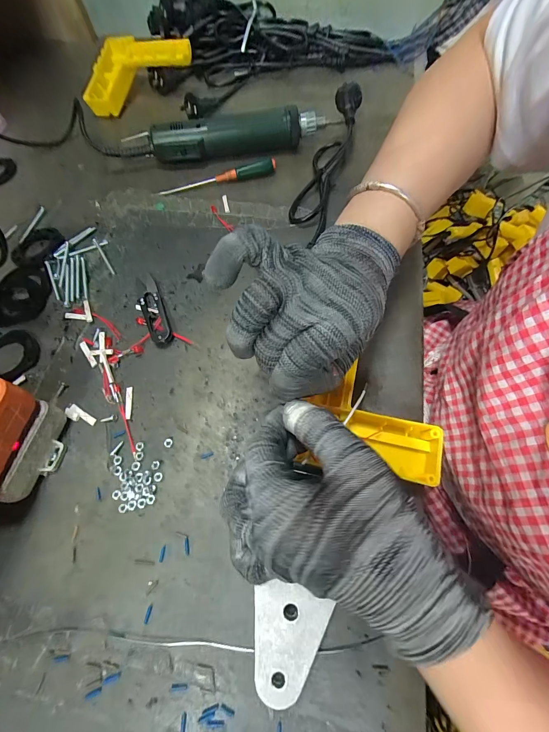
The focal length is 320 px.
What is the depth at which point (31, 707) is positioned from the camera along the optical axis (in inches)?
8.08

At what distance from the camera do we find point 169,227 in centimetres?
37.0

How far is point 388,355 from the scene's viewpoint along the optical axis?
0.295m

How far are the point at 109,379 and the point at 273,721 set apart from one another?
27.3 centimetres

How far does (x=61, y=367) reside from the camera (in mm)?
302

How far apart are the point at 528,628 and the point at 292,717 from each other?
0.260m

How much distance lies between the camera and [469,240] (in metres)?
0.914

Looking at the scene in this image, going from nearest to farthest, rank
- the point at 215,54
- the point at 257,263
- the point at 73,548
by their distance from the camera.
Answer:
the point at 257,263 < the point at 73,548 < the point at 215,54

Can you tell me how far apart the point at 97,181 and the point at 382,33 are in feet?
1.629

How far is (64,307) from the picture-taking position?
0.333 meters

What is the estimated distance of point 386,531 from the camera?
5.46 inches

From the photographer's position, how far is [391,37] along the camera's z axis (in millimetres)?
505

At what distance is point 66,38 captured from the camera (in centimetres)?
56.4

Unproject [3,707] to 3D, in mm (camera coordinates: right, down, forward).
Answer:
(-176, 223, 206)

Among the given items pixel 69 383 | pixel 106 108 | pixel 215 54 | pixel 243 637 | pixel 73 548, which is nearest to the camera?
pixel 243 637

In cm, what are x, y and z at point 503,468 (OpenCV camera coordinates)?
(14.7, 6.6, 20.3)

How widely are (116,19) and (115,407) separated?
90.7 cm

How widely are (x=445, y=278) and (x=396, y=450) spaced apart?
0.916m

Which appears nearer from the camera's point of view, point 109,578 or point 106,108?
point 109,578

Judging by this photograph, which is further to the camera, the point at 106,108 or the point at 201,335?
the point at 106,108

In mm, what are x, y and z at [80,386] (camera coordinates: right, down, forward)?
(-178, 19, 291)

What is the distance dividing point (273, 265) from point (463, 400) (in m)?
0.194

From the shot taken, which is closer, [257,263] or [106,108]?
[257,263]
